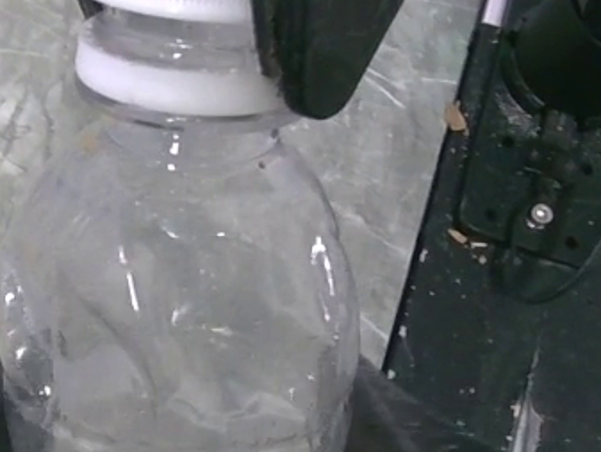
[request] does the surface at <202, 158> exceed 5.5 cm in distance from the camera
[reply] Yes.
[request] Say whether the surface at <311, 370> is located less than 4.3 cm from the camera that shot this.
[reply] No.
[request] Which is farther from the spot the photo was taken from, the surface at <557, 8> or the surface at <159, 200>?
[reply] The surface at <557, 8>.
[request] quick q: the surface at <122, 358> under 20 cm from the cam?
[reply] Yes.
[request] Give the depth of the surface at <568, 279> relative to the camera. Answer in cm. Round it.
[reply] Approximately 34 cm.
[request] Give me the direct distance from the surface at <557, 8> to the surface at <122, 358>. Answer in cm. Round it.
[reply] Approximately 30 cm.
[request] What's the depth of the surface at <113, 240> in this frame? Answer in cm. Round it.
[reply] Approximately 9 cm.
